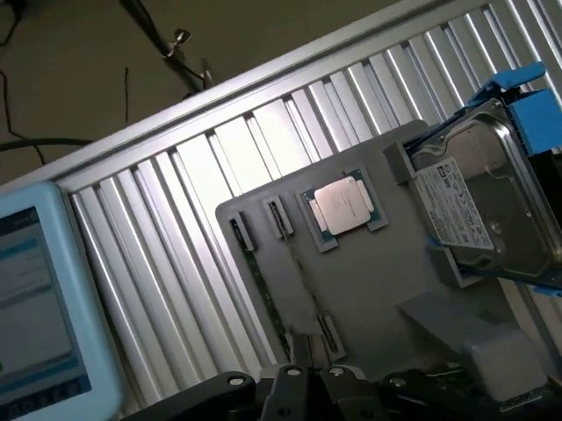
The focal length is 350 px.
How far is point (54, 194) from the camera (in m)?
0.30
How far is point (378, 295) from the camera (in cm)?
30.5
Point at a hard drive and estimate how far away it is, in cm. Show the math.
Location: (477, 188)
Edges: (449, 126), (516, 280)
Size in pixels = sqrt((516 - 449)**2 + (280 - 126)**2) = 168 px
Physical size ~ 9.9 cm
Distance from the camera = focal length * physical size / size in pixels = 350 * 9.9 / 168 = 20.6 cm
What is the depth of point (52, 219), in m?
0.29
